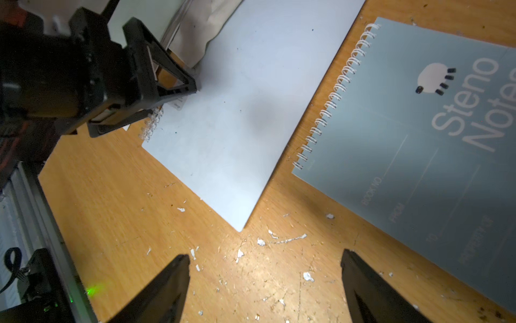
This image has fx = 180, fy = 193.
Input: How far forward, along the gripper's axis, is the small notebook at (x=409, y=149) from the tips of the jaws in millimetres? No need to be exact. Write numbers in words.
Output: Sixty-eight millimetres.
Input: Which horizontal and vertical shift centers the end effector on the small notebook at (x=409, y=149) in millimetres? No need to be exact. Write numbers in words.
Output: Right: one hundred fifteen millimetres, up: thirty-two millimetres.
